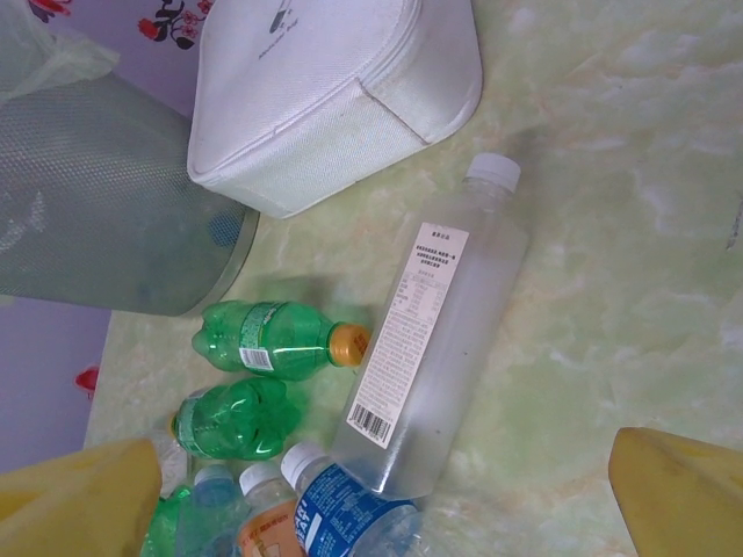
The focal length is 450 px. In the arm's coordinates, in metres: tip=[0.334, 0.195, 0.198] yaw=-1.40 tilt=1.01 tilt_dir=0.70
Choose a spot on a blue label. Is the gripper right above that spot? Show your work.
Blue label: at (343, 515)
Spot straight below the gripper: (616, 453)
Error right in the image ≈ -0.130 m
Error up in the image ≈ -0.028 m
Image right, in the arm's axes = (cos(yaw), sin(yaw)) = (cos(-1.40), sin(-1.40)) = (0.170, -0.985)
Image up, in the arm's axes = (-sin(yaw), cos(yaw)) = (0.985, 0.170)
Move = error right * image right + error up * image up = -0.130 * (0.170, -0.985) + (-0.028) * (0.985, 0.170) = (-0.050, 0.123) m
New position = tip + move = (0.334, 0.195) + (-0.050, 0.123) = (0.284, 0.318) m
Distance to move = sqrt((-0.050)^2 + 0.123^2) = 0.133 m
Lined up (within 0.02 m)? 0.133 >= 0.02, so no
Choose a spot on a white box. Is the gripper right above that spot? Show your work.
White box: at (325, 82)
Spot straight below the gripper: (616, 453)
Error right in the image ≈ -0.109 m
Error up in the image ≈ 0.238 m
Image right, in the arm's axes = (cos(yaw), sin(yaw)) = (cos(-1.40), sin(-1.40)) = (0.170, -0.985)
Image up, in the arm's axes = (-sin(yaw), cos(yaw)) = (0.985, 0.170)
Move = error right * image right + error up * image up = -0.109 * (0.170, -0.985) + 0.238 * (0.985, 0.170) = (0.216, 0.148) m
New position = tip + move = (0.334, 0.195) + (0.216, 0.148) = (0.550, 0.343) m
Distance to move = sqrt(0.216^2 + 0.148^2) = 0.262 m
Lined up (within 0.02 m)? 0.262 >= 0.02, so no
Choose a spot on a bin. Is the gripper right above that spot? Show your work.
Bin: at (105, 196)
Spot straight below the gripper: (616, 453)
Error right in the image ≈ -0.303 m
Error up in the image ≈ 0.203 m
Image right, in the arm's axes = (cos(yaw), sin(yaw)) = (cos(-1.40), sin(-1.40)) = (0.170, -0.985)
Image up, in the arm's axes = (-sin(yaw), cos(yaw)) = (0.985, 0.170)
Move = error right * image right + error up * image up = -0.303 * (0.170, -0.985) + 0.203 * (0.985, 0.170) = (0.148, 0.333) m
New position = tip + move = (0.334, 0.195) + (0.148, 0.333) = (0.482, 0.528) m
Distance to move = sqrt(0.148^2 + 0.333^2) = 0.364 m
Lined up (within 0.02 m)? 0.364 >= 0.02, so no
